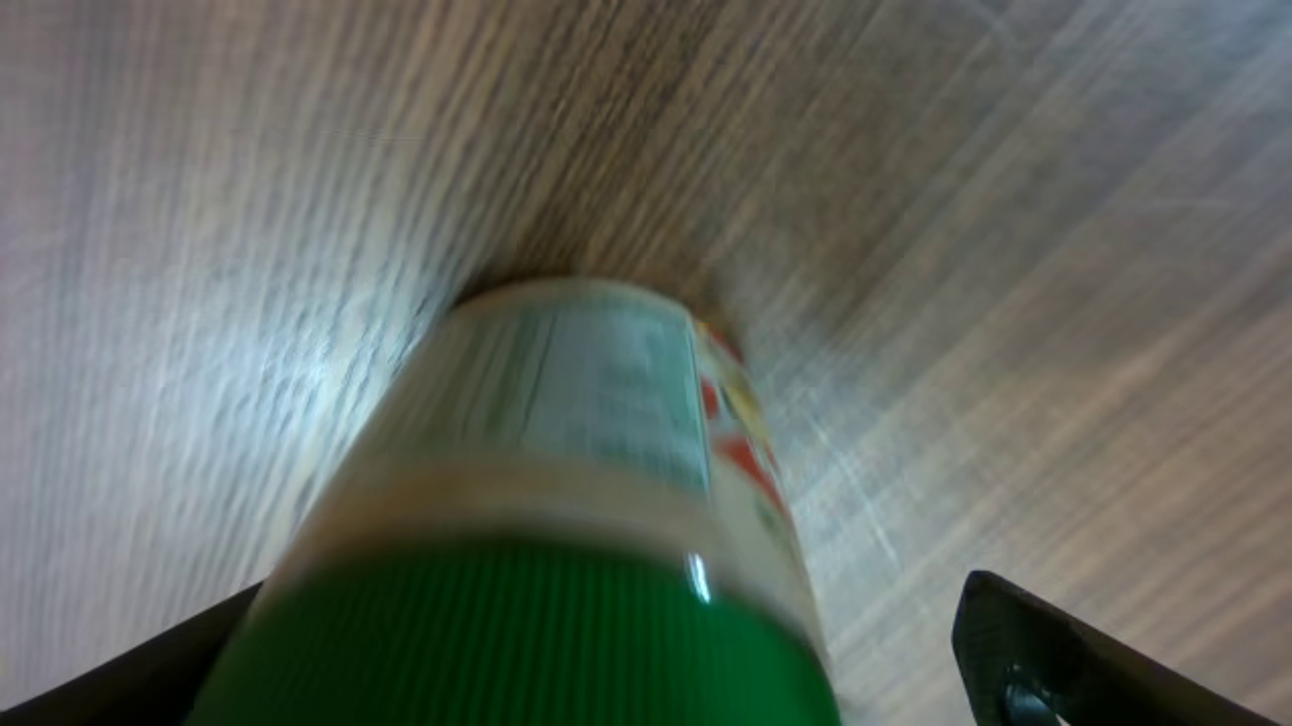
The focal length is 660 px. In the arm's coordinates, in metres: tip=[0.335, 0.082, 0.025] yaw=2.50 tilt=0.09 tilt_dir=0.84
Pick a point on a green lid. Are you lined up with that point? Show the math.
Green lid: at (473, 632)
Where the gripper would land: (642, 442)
Offset right in the image ≈ -0.013 m
Offset up in the image ≈ 0.031 m (measured parallel to the ground, though from here the point appears below the landing spot)
Image right, in the arm's axes = (cos(yaw), sin(yaw)) = (cos(2.50), sin(2.50)) = (-0.801, 0.598)
Image up, in the arm's axes = (-sin(yaw), cos(yaw)) = (-0.598, -0.801)
Move = offset right × image right + offset up × image up = -0.013 × (-0.801, 0.598) + 0.031 × (-0.598, -0.801) = (-0.008, -0.033) m
Goal = tip + move = (0.335, 0.082) + (-0.008, -0.033) = (0.327, 0.049) m
Distance to move = √((-0.008)² + (-0.033)²) = 0.034 m
Lined up (within 0.02 m)? 0.034 ≥ 0.02, so no
